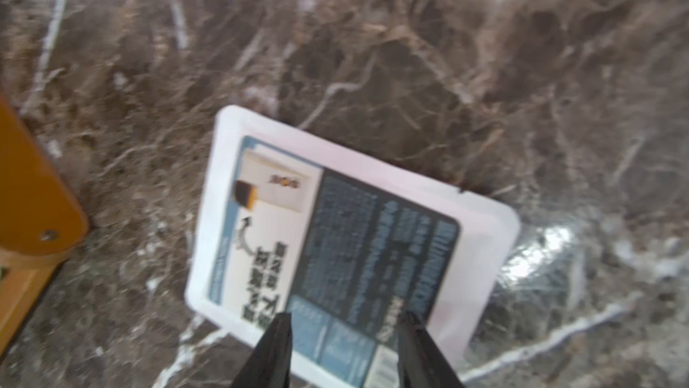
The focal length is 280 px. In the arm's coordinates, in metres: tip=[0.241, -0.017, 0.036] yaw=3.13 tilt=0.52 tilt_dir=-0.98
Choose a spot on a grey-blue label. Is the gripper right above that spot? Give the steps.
Grey-blue label: at (335, 229)
Going straight down, the gripper lands at: (359, 302)
Offset right in the picture ≈ -0.010 m
Offset up in the picture ≈ 0.027 m
Picture right, in the arm's axes = (cos(yaw), sin(yaw)) = (cos(3.13), sin(3.13)) = (-1.000, 0.012)
Picture up, in the arm's axes = (-sin(yaw), cos(yaw)) = (-0.012, -1.000)
Move = offset right × picture right + offset up × picture up = -0.010 × (-1.000, 0.012) + 0.027 × (-0.012, -1.000) = (0.010, -0.027) m
New position = tip + move = (0.241, -0.017) + (0.010, -0.027) = (0.251, -0.044) m
Length of the move = √(0.010² + (-0.027)²) = 0.029 m
Lined up (within 0.02 m)? 0.029 ≥ 0.02, so no
